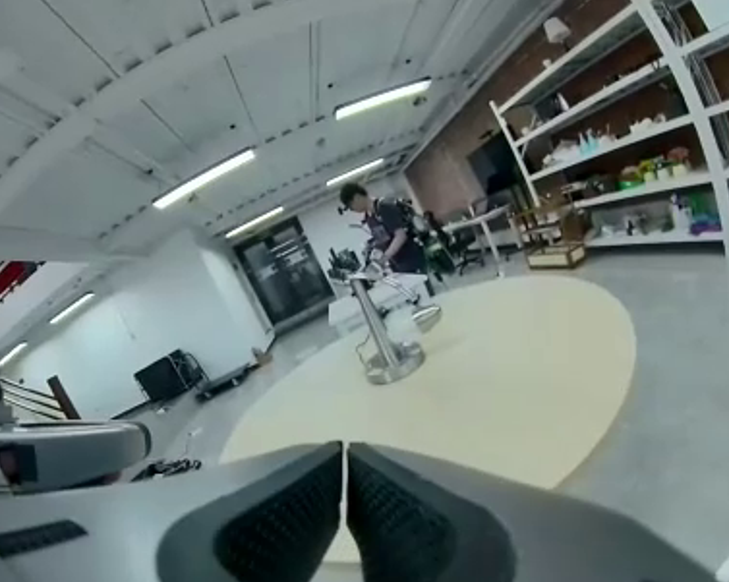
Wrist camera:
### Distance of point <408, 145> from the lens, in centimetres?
I'd say 550.3 cm.

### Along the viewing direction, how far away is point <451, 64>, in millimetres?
Approximately 3517 mm.

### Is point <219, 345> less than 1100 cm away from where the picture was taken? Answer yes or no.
yes

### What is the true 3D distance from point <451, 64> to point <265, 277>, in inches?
I get 177.5 in.

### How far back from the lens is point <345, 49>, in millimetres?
About 2397 mm from the camera.

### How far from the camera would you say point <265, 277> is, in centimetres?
Its depth is about 498.2 cm.

